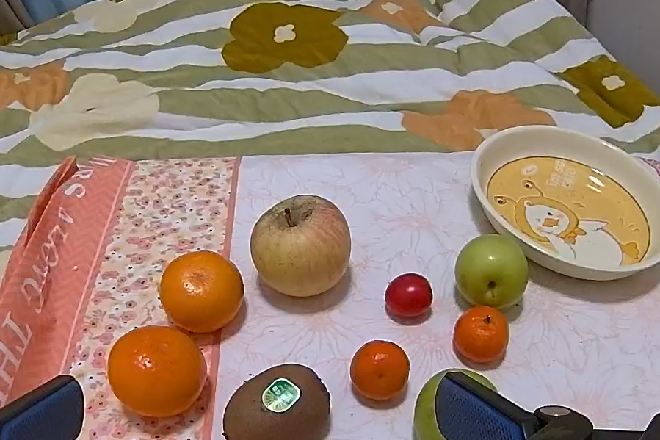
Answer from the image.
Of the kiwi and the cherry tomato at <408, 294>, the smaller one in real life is the cherry tomato.
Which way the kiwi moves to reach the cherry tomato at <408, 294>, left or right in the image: right.
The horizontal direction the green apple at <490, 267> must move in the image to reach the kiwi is left.
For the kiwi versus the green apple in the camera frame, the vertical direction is down.
